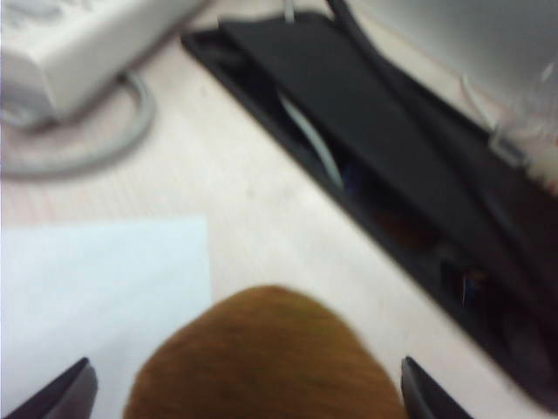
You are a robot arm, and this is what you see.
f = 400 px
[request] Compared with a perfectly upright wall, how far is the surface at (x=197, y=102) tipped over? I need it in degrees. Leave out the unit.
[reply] 90
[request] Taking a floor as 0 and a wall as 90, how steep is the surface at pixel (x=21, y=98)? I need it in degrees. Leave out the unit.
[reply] 89
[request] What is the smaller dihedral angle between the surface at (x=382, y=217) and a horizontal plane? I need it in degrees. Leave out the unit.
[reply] 20
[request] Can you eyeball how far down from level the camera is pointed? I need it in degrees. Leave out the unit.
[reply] 50
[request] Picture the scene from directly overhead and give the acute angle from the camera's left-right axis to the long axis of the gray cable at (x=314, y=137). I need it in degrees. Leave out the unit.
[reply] 62
